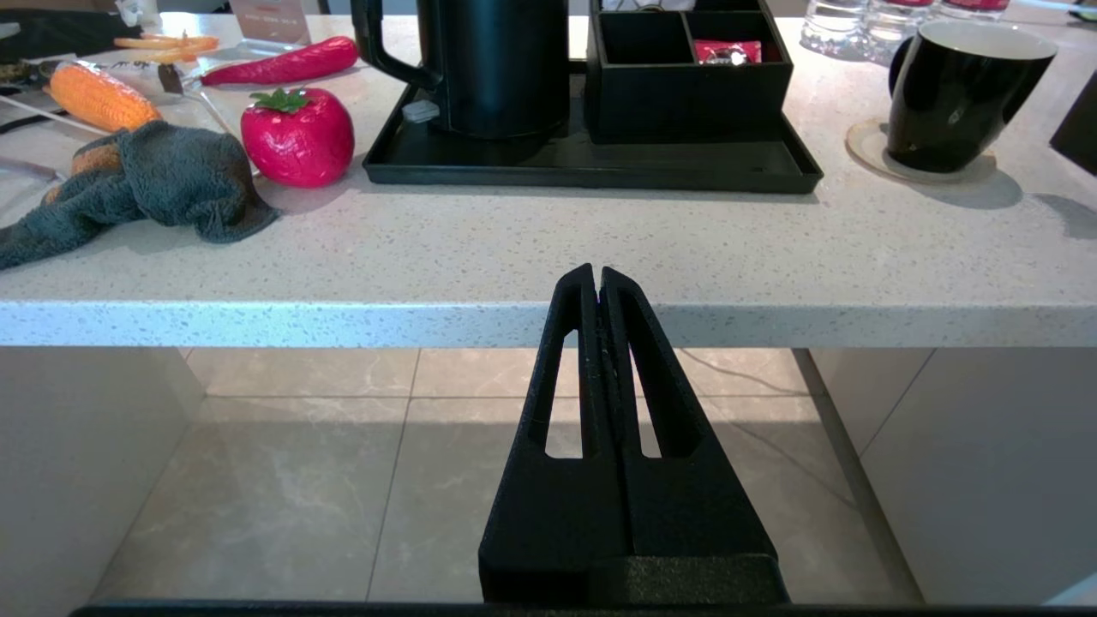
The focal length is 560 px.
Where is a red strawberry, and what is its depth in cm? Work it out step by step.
Location: (298, 136)
Opposite edges: (296, 89), (299, 188)
Size in the image = √((299 - 296)² + (188 - 89)²) = 99 px
Physical size ≈ 7.2 cm
Distance = focal length × physical size / size in the image = 560 × 7.2 / 99 = 40.7 cm
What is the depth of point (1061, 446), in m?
0.72
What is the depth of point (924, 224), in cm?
41.5
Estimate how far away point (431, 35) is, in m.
0.46
